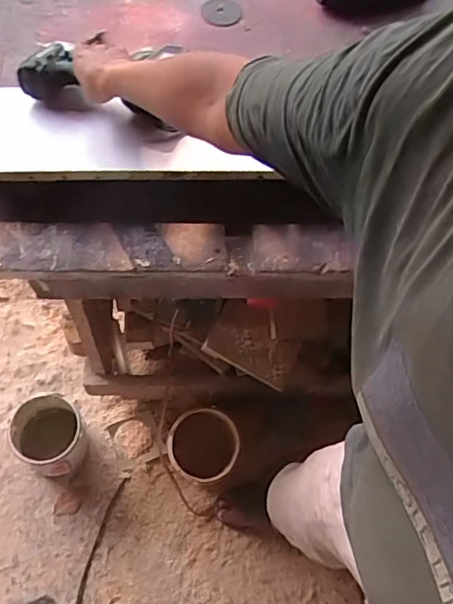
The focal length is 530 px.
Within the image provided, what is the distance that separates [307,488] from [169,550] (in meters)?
0.811

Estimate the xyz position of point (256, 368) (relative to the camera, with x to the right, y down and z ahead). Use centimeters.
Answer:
(7.1, 16.0, 126.8)

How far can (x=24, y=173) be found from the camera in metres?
0.766

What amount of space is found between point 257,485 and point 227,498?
9.1 centimetres

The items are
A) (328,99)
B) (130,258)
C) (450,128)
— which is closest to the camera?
(450,128)

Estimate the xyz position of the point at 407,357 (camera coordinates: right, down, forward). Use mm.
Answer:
(97, 30, 287)

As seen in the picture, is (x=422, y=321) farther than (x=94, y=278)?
No

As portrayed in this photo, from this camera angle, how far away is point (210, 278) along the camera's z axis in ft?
2.615

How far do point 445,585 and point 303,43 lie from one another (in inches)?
38.00

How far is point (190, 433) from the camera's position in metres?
1.508

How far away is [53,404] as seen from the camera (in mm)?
1421

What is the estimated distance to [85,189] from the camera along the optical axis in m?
0.791

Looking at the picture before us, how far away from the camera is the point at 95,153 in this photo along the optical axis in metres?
0.781

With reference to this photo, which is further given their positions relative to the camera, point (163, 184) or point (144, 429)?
point (144, 429)

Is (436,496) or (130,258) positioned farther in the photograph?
(130,258)

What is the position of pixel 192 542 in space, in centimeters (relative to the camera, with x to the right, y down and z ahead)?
(-9.5, 65.9, 144.2)

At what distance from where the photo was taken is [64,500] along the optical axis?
1.448 meters

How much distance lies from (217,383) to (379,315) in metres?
1.087

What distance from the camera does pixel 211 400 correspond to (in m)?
1.429

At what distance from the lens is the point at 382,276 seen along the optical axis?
0.322m

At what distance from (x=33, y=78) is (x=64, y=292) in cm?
33.9

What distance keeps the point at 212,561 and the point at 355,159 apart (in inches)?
53.40

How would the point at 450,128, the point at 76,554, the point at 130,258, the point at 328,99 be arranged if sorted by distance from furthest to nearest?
the point at 76,554 > the point at 130,258 > the point at 328,99 > the point at 450,128
